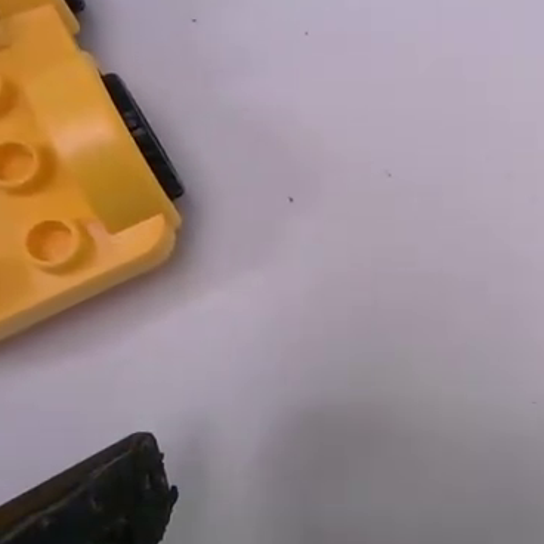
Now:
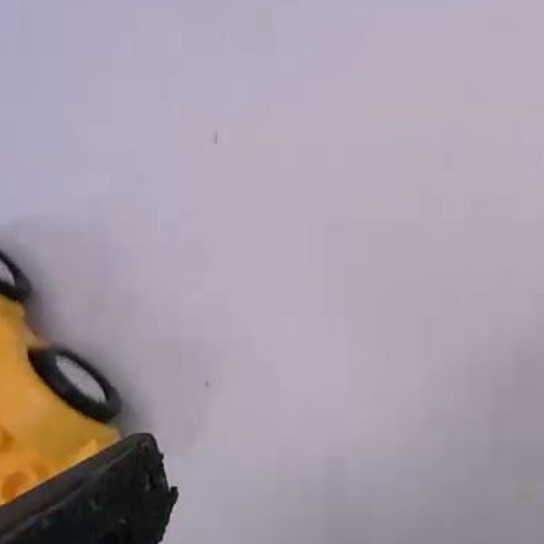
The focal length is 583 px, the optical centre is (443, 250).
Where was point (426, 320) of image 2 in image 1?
out of view
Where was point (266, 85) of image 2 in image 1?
out of view
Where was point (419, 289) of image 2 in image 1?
out of view
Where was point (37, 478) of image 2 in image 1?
[74, 234]
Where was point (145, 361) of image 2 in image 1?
[215, 144]
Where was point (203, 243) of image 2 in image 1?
[317, 28]
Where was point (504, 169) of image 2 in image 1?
out of view
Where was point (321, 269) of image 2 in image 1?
[454, 108]
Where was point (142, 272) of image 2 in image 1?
[232, 37]
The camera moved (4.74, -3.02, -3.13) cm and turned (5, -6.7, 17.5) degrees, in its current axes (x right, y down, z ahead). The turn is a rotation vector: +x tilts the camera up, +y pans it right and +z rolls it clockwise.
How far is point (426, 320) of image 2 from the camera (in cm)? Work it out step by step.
In image 1: out of view, so can't triangulate
Estimated depth ≈ 17.1 cm
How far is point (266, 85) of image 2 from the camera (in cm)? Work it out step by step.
In image 1: out of view, so can't triangulate
Estimated depth ≈ 20.1 cm
